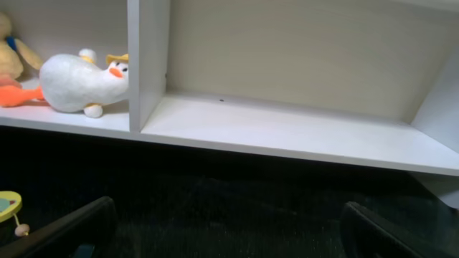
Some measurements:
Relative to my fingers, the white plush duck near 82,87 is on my left.
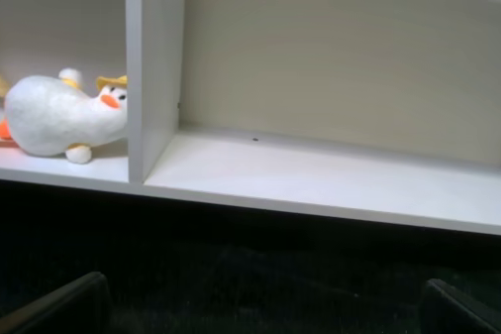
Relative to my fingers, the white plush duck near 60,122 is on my left.
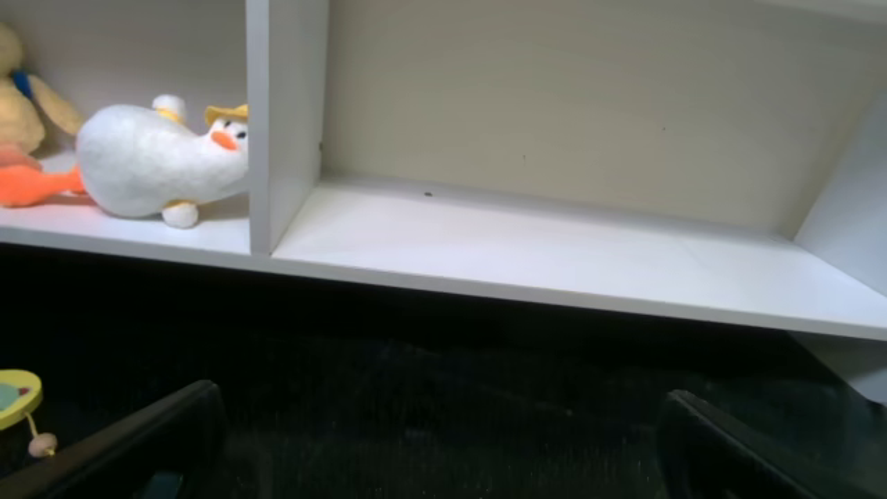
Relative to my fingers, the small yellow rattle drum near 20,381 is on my left.
